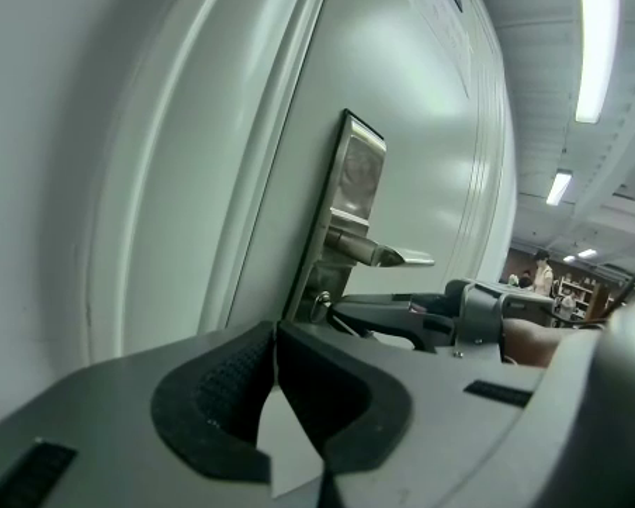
Which of the spot at pixel (218,72) and the lock plate @ (357,179) is the camera farther from? Answer in a sentence.
It's the lock plate @ (357,179).
In this image, which is closer: the spot at pixel (191,73) or the spot at pixel (377,173)? Answer in a sentence.
The spot at pixel (191,73) is nearer the lens.
How far away does the spot at pixel (120,234) sit from the point where this was shot (inches)? No need to be exact. Tell me briefly.
Roughly 3 inches from the viewpoint.
Which one is deeper in the image, the spot at pixel (205,106) or the spot at pixel (298,124)? Tell me briefly.
The spot at pixel (298,124).
Say the depth of the spot at pixel (358,355). Report lengths in inches. No need to be exact. Tell me briefly.
Looks like 3 inches.
